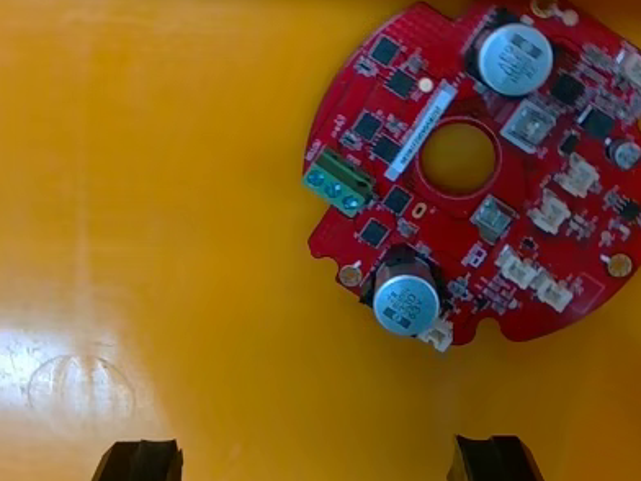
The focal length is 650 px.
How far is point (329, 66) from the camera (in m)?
0.161
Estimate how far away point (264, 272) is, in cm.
17.9
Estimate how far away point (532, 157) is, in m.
0.160
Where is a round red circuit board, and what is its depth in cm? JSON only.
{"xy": [548, 139], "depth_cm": 15.8}
